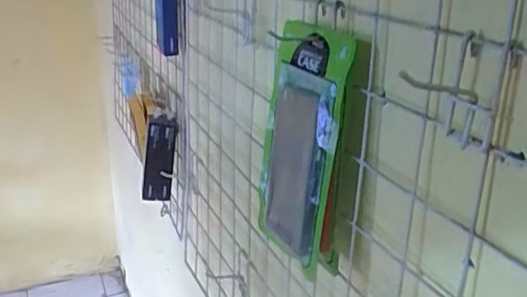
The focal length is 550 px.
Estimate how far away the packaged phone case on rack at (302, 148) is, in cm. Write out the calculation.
Endpoints: (322, 26), (283, 251)
Physical size ~ 20.9 cm
Apparent size = sqrt((322 - 283)**2 + (251 - 26)**2) = 228 px
Distance = focal length * physical size / apparent size = 550 * 20.9 / 228 = 50.4 cm
